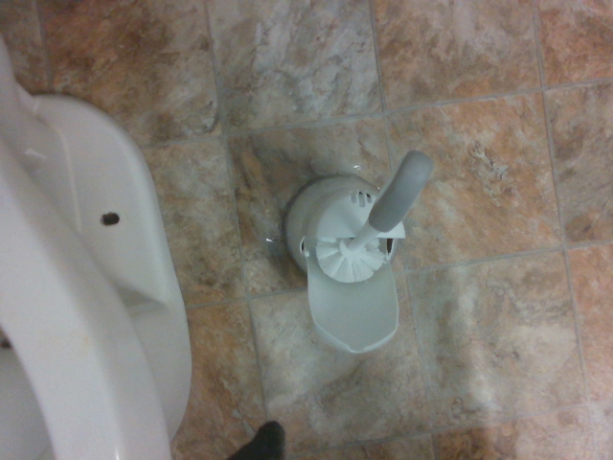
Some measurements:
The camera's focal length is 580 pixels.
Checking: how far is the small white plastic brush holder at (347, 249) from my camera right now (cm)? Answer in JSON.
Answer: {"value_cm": 59.0}
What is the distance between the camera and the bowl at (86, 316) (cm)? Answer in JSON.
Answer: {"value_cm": 33.9}
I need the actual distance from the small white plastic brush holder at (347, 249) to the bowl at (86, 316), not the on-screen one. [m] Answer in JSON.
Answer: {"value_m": 0.303}
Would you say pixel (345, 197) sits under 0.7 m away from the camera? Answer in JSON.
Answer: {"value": true}
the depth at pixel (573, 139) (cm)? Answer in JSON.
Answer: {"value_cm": 72.1}
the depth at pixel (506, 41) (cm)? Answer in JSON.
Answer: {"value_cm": 71.7}
